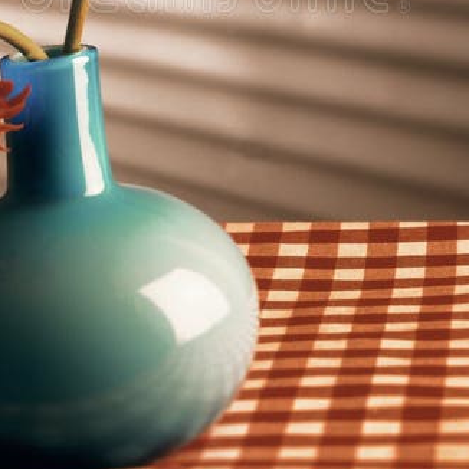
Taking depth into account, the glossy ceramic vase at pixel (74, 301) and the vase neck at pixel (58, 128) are 0.07 metres apart.
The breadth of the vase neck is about 0.03 metres.
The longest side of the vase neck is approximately 0.05 metres.
